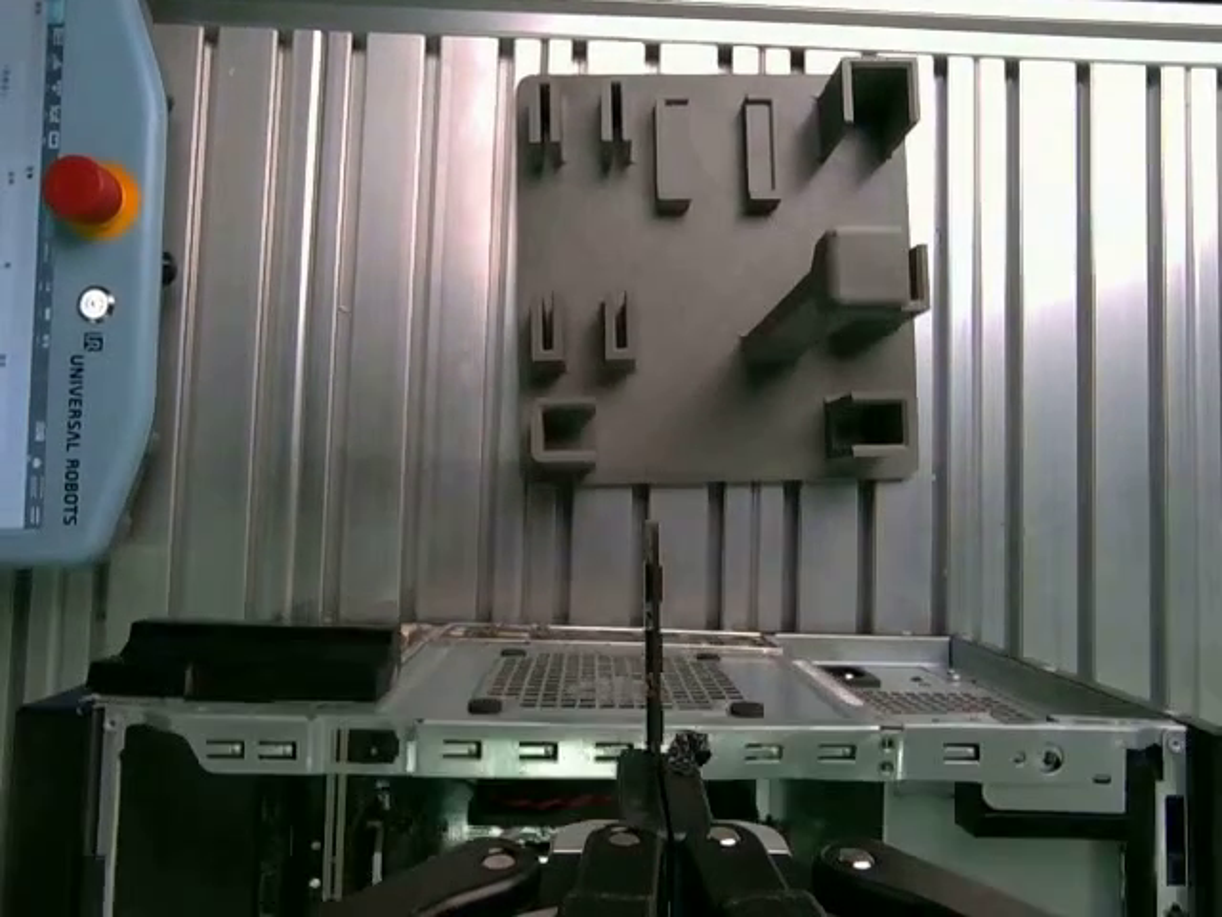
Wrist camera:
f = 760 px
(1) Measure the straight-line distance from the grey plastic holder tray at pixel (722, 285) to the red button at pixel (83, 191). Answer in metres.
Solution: About 0.301 metres
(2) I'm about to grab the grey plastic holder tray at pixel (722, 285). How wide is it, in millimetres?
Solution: About 202 millimetres
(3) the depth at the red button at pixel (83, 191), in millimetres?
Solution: About 334 millimetres
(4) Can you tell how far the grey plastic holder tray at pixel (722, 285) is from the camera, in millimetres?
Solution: About 393 millimetres
